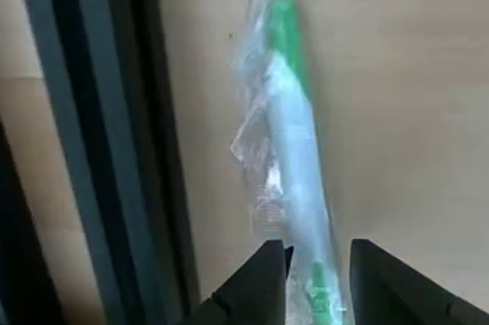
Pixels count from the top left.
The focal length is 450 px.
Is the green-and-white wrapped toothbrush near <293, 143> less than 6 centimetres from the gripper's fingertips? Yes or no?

Yes.

